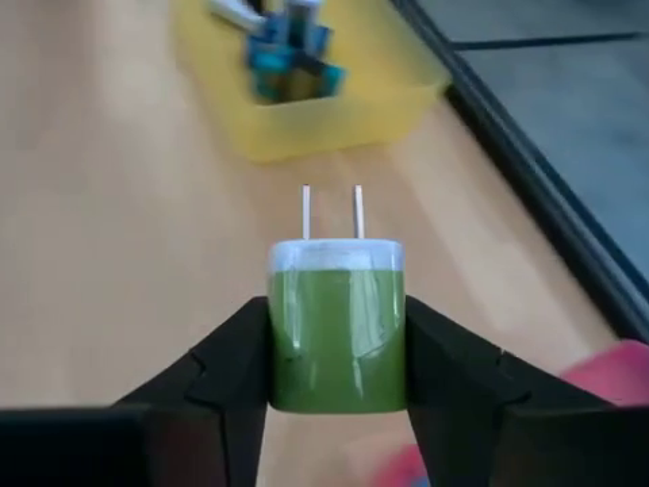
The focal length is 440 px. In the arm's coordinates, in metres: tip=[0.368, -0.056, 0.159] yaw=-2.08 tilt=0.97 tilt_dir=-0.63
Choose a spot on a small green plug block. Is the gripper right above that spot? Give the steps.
Small green plug block: at (337, 332)
Where the gripper would land: (338, 317)
Gap right in the picture ~ -0.006 m
Gap up in the picture ~ -0.011 m
Picture right, in the arm's axes = (cos(yaw), sin(yaw)) = (cos(-2.08), sin(-2.08)) = (-0.487, -0.873)
Picture up, in the arm's axes = (-sin(yaw), cos(yaw)) = (0.873, -0.487)
Move = gap right * picture right + gap up * picture up = -0.006 * (-0.487, -0.873) + (-0.011) * (0.873, -0.487) = (-0.007, 0.011) m
Goal = tip + move = (0.368, -0.056) + (-0.007, 0.011) = (0.361, -0.045) m
Length of the move = sqrt((-0.007)**2 + 0.011**2) = 0.013 m
Lined up (within 0.02 m)? 0.013 < 0.02, so yes
